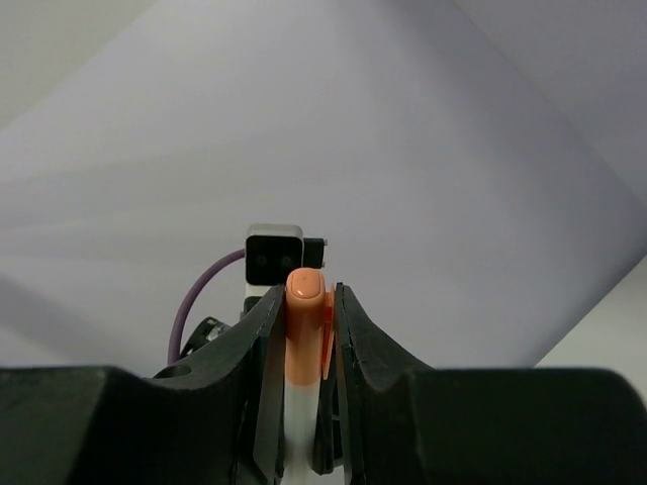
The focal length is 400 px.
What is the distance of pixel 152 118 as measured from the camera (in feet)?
2.18

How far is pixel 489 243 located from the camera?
0.69 m

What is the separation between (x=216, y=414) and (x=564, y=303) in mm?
774

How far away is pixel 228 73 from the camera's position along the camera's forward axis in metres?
0.67

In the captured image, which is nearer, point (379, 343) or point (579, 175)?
point (379, 343)

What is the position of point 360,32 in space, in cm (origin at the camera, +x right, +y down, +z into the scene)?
(6.0, -36.6, 68.4)

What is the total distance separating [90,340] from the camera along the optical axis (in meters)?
0.66

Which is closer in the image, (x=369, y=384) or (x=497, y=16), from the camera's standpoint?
(x=369, y=384)

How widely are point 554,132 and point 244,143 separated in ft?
1.78

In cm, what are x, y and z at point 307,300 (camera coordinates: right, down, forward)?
(-0.6, 1.9, 13.7)

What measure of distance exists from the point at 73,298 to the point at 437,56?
743mm

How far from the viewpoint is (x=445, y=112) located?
2.265 ft

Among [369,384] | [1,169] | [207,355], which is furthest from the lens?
[1,169]

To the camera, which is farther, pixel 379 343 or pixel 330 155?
pixel 330 155

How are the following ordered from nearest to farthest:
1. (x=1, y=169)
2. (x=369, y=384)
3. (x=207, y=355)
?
(x=369, y=384)
(x=207, y=355)
(x=1, y=169)

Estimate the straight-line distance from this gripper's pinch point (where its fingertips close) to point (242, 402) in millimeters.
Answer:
73

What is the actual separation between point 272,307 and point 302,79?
0.63 meters

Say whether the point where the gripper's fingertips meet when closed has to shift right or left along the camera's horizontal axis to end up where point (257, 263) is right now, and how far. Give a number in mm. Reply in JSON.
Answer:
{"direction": "left", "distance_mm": 44}

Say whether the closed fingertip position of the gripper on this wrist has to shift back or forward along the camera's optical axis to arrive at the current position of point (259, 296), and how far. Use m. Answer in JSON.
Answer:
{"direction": "forward", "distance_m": 0.149}

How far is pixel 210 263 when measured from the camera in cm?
67.0

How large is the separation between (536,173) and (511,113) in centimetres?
11.3

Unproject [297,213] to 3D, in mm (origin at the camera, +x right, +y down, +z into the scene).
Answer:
(-47, -53, 677)

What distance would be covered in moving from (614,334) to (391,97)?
1.673 feet

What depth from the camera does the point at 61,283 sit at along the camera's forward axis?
25.81 inches

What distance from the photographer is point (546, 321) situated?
69.4 cm

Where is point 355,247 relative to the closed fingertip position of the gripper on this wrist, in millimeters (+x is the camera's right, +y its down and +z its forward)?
(56, -16, 534)

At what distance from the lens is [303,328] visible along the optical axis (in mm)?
142
